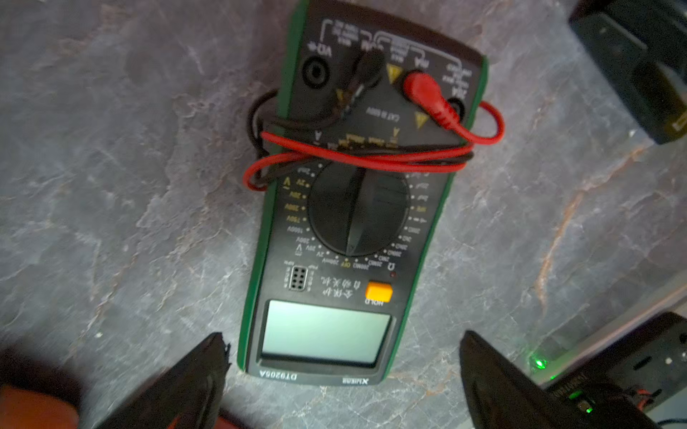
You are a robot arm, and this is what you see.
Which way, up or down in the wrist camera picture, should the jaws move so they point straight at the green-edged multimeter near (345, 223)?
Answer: Up.
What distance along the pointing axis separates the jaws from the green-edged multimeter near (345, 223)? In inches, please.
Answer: Roughly 1.2 in.
